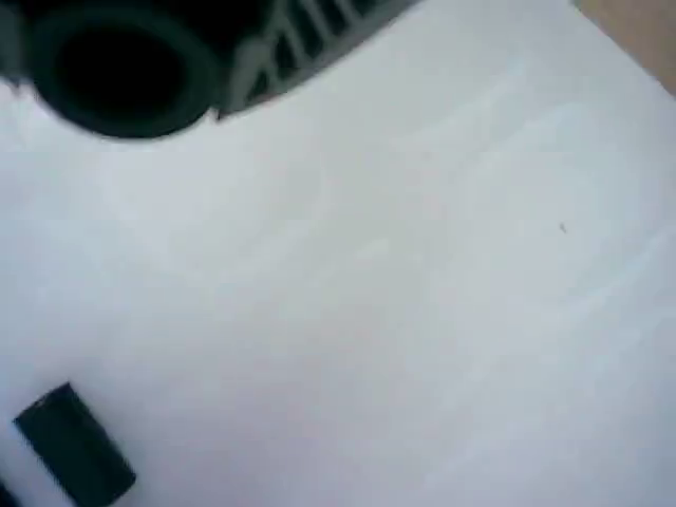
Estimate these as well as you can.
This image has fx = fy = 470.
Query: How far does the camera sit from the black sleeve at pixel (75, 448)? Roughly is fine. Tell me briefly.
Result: Looking through the camera, the black sleeve at pixel (75, 448) is about 27 cm away.
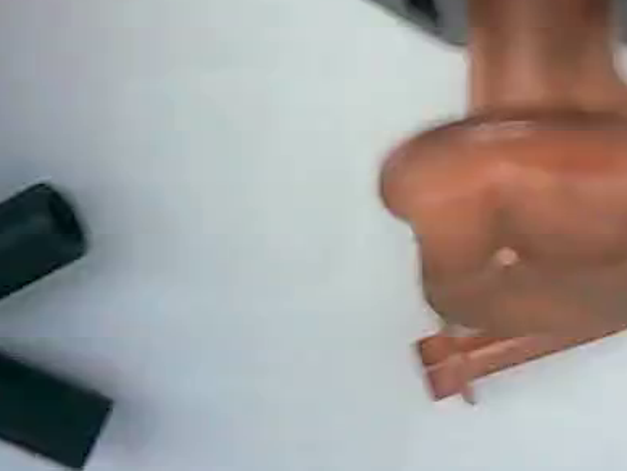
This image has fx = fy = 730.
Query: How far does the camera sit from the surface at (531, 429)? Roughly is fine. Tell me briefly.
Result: Looking through the camera, the surface at (531, 429) is about 29 cm away.
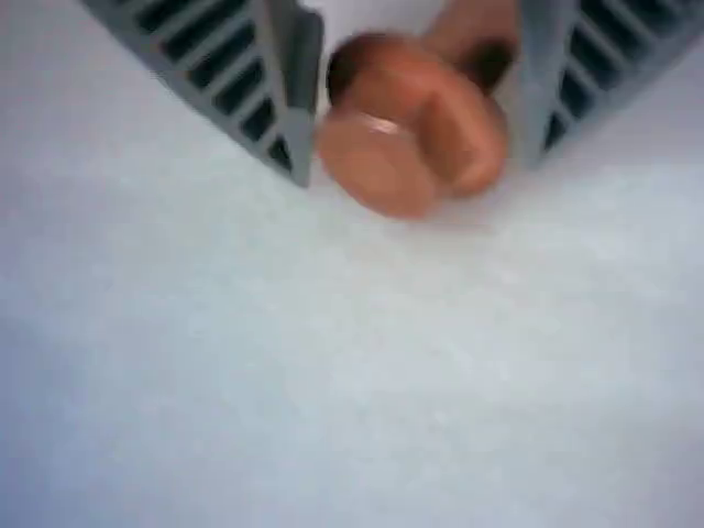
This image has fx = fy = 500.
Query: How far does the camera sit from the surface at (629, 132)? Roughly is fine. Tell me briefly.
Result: Looking through the camera, the surface at (629, 132) is about 13 cm away.
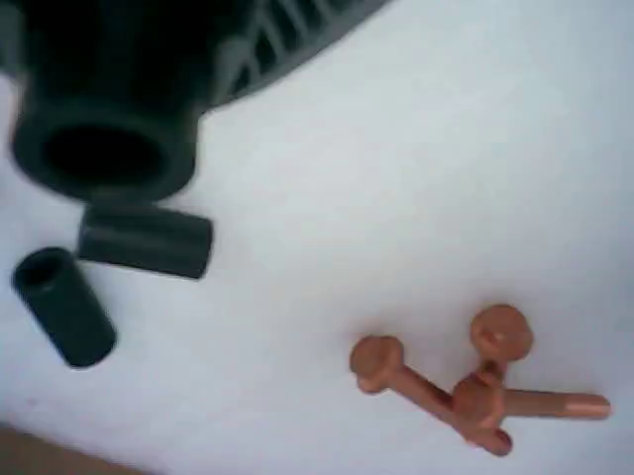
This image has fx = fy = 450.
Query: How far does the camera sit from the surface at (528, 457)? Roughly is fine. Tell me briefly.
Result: Looking through the camera, the surface at (528, 457) is about 19 cm away.
